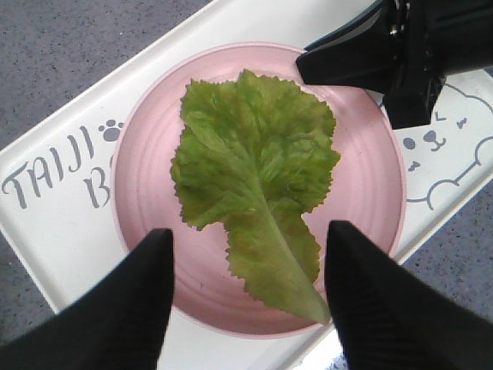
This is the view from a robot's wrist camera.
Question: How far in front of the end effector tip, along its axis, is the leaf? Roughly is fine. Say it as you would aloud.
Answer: thirteen centimetres

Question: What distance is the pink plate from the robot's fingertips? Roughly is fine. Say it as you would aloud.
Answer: twenty-two centimetres

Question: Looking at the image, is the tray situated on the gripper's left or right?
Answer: left

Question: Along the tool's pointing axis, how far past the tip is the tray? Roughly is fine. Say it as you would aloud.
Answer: twenty-one centimetres

